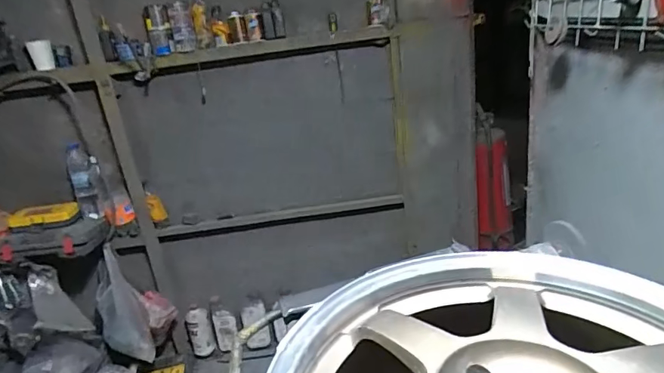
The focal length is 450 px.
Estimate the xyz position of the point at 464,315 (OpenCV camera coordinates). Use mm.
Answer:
(158, 153, 538)

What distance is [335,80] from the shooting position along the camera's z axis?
1.572 m

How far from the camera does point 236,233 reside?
1602 millimetres

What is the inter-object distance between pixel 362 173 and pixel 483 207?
50.8 cm

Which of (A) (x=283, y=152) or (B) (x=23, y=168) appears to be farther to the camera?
(A) (x=283, y=152)

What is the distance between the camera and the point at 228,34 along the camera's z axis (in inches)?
56.59

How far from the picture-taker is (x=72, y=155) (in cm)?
144.5

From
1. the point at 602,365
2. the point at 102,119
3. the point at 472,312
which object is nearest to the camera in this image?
the point at 602,365

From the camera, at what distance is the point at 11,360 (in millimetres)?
1507

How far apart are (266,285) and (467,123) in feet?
3.057

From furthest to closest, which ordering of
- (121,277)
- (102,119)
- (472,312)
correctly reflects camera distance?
(121,277), (102,119), (472,312)

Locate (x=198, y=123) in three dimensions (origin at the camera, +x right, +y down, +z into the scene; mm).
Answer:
(-466, -220, 1584)

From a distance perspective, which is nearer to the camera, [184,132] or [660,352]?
[660,352]

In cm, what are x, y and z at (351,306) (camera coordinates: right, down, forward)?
(2.2, 13.5, 51.2)

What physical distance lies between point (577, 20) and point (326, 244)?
1.134m

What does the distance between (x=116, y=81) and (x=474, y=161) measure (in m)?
1.261

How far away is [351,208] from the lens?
1.591 m

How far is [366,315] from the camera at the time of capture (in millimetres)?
514

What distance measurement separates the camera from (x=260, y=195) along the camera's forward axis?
1.836 meters

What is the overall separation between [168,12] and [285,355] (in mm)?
1262

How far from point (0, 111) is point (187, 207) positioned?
674 millimetres

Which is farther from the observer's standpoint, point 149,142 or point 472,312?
point 149,142

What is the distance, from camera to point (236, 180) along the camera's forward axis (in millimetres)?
1776
